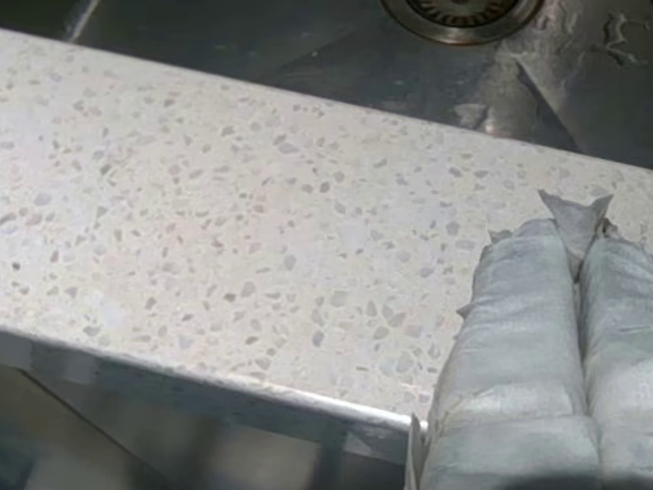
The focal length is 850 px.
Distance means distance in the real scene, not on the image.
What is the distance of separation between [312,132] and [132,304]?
7.5 centimetres

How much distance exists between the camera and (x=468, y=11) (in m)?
0.59

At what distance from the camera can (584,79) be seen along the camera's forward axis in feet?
1.80

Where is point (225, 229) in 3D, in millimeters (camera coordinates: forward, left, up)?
(257, 28, 4)

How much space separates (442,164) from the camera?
0.26 metres

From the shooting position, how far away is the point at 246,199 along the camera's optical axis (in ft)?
0.86

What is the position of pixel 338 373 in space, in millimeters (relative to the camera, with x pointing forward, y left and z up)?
(228, -4, -35)

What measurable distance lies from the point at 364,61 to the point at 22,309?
374 millimetres

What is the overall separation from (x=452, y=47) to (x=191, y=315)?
0.39 metres

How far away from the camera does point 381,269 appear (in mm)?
242

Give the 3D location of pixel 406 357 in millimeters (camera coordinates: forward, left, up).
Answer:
(228, -22, -31)

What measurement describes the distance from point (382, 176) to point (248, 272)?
0.161ft

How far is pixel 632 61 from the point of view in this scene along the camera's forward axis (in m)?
0.55

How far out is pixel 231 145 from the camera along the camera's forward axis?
272mm

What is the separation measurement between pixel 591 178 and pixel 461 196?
0.133 feet

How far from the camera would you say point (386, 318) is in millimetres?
235

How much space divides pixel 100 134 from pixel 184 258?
54 millimetres

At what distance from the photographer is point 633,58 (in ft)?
1.81
